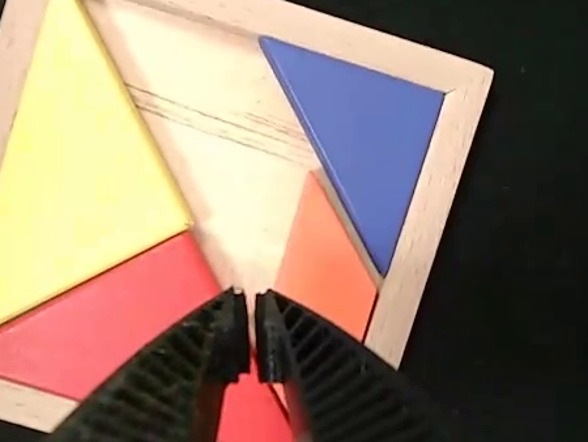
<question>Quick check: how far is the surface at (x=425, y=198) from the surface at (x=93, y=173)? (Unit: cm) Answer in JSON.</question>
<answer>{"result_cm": 8}</answer>
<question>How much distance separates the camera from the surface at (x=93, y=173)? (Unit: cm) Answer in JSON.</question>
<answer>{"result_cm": 15}</answer>
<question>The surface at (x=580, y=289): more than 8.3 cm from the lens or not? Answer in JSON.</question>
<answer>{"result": true}</answer>
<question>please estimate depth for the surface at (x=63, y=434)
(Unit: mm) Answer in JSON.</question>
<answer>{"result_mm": 88}</answer>
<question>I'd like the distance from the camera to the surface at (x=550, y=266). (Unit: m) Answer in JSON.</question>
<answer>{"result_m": 0.16}</answer>
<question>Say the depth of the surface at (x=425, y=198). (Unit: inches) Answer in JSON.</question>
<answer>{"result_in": 6}</answer>
